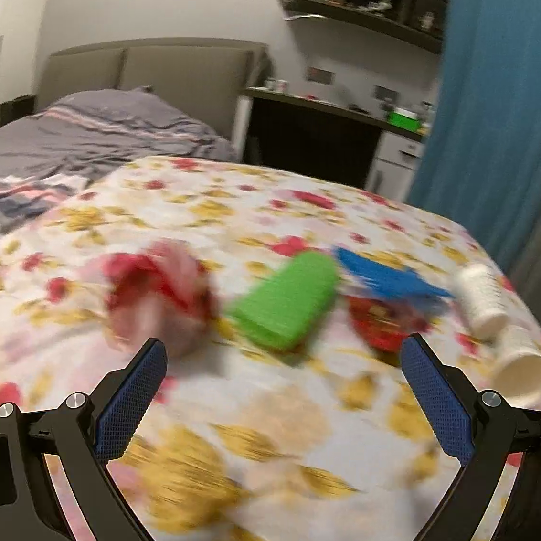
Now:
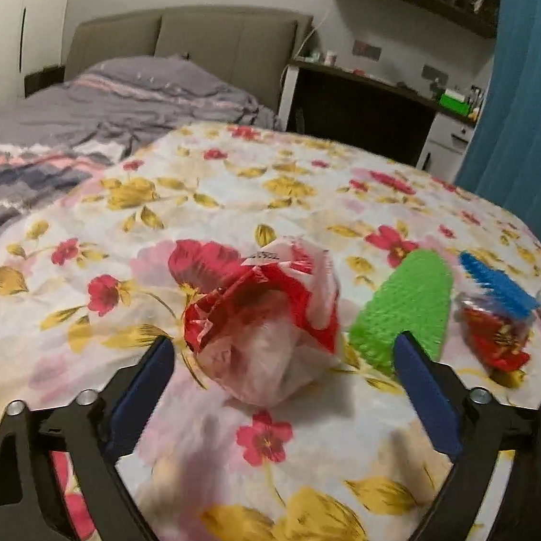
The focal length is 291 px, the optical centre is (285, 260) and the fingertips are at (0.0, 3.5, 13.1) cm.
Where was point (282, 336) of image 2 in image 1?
[155, 307]
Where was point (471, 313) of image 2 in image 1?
[350, 301]
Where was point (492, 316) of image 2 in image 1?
[366, 301]
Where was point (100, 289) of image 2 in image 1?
[55, 286]
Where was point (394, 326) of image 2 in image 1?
[267, 310]
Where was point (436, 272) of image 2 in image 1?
[317, 268]
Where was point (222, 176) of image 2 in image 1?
[157, 203]
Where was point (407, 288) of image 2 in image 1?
[284, 281]
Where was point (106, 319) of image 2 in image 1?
[57, 306]
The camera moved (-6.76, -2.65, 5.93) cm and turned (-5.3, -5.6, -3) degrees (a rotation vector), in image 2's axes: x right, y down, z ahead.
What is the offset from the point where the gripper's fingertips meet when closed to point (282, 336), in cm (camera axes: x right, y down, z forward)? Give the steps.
Same point in image 1: (155, 307)
Lens distortion: too large to triangulate
Estimated depth ≈ 12.4 cm
Right of the camera = (x − centre x) × depth ÷ focal length = (282 − 285) × 12.4 ÷ 291 = -0.1 cm
Down from the camera = (y − centre y) × depth ÷ focal length = (336 − 260) × 12.4 ÷ 291 = 3.2 cm
From the fingertips = (right, down, depth) − fingertips = (-0.1, 3.2, 12.4) − (0.0, 3.5, 13.1) = (-0.1, -0.3, -0.7) cm
Between the fingers? yes
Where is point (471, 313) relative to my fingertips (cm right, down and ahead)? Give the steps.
Same point in image 1: (350, 301)
Lens distortion: too large to triangulate
Estimated depth ≈ 19.8 cm
Right of the camera ≈ 15.1 cm
Down from the camera ≈ 4.4 cm
From the fingertips = (right, down, depth) − fingertips = (15.1, 4.4, 19.8) − (0.0, 3.5, 13.1) = (15.1, 0.9, 6.7) cm
Between the fingers? no
